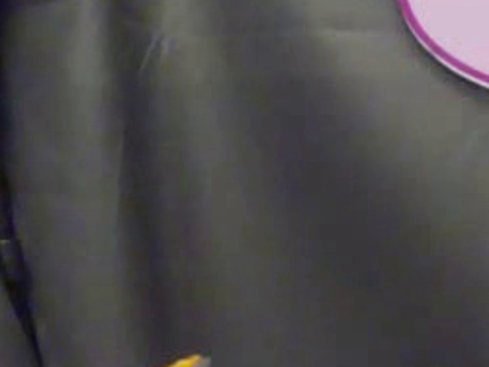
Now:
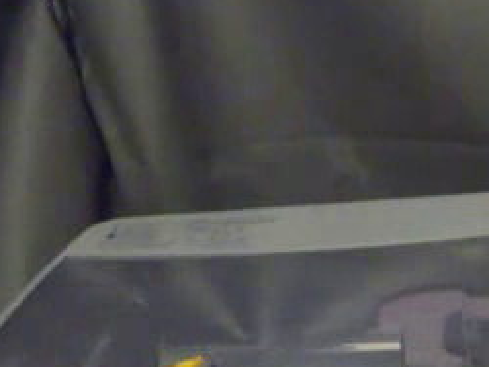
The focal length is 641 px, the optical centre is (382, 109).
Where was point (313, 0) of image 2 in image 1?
[365, 288]
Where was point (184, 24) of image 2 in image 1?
[177, 298]
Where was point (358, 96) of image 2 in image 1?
out of view
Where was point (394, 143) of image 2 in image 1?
out of view
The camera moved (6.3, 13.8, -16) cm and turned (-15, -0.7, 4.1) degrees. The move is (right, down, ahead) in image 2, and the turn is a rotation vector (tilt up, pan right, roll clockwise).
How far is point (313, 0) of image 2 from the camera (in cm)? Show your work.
Match in image 1: (365, 288)
Lens distortion: too large to triangulate
Depth ≈ 57.3 cm
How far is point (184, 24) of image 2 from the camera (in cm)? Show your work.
Match in image 1: (177, 298)
Lens distortion: too large to triangulate
Depth ≈ 57.8 cm
